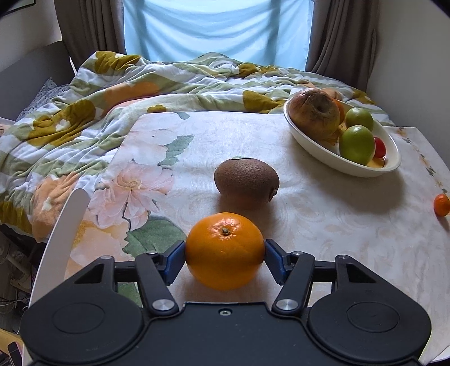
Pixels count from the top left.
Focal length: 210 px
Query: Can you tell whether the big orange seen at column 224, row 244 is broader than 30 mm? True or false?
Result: True.
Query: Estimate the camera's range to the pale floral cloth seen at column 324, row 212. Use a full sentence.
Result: The pale floral cloth seen at column 324, row 212 lies at roughly 201 mm from the camera.
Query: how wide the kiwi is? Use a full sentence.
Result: The width of the kiwi is 58 mm.
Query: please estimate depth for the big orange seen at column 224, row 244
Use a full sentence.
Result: The big orange seen at column 224, row 244 is at a depth of 124 mm.
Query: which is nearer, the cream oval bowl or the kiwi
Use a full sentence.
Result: Measured from the camera, the closer of the cream oval bowl and the kiwi is the kiwi.
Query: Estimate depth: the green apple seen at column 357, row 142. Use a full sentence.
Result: Looking through the camera, the green apple seen at column 357, row 142 is about 214 mm away.
